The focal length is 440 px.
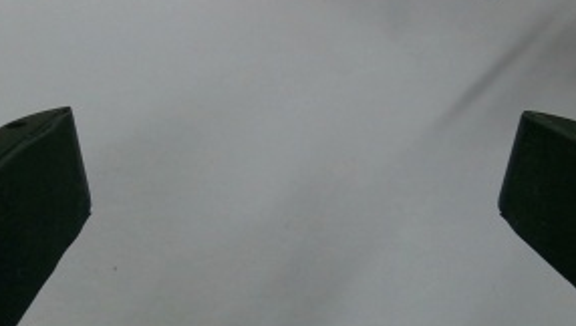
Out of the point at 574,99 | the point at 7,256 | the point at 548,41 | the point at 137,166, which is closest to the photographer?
the point at 7,256

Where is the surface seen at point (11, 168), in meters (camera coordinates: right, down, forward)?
(-0.043, 0.001, 0.065)

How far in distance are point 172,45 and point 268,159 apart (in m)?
0.091

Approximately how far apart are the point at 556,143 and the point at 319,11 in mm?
206

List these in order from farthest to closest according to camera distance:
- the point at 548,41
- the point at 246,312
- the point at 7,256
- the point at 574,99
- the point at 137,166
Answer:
the point at 548,41, the point at 574,99, the point at 137,166, the point at 246,312, the point at 7,256

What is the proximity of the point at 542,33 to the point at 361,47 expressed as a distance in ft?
0.379

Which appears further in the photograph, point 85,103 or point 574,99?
point 574,99

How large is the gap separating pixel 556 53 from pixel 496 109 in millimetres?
66

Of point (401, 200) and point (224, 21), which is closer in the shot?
point (401, 200)

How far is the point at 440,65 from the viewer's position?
0.816ft

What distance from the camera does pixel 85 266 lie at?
0.558 ft

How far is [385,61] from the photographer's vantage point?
0.810 feet

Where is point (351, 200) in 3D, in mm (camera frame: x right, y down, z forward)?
(28, 17, 198)

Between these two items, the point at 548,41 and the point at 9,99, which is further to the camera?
the point at 548,41

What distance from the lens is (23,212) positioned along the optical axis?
0.220ft

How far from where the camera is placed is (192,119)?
214 mm

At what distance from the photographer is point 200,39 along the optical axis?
0.801ft

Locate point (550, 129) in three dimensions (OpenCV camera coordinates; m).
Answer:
(0.049, -0.006, 0.083)

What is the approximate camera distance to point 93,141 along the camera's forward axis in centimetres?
20.2

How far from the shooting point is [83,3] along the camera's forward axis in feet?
0.829

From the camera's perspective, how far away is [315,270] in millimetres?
178

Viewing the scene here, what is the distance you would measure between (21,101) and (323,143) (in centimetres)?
15.2

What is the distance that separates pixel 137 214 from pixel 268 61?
0.359 feet
